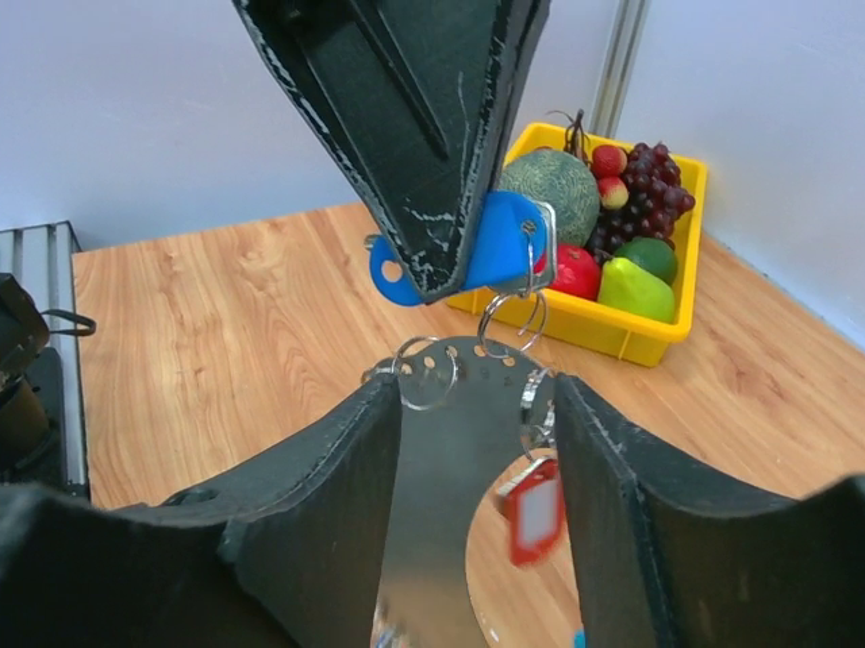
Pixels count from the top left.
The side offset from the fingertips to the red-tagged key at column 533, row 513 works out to 2.1 cm right.
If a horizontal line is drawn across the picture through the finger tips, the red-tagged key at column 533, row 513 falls below it.
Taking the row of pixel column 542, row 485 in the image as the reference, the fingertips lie above it.
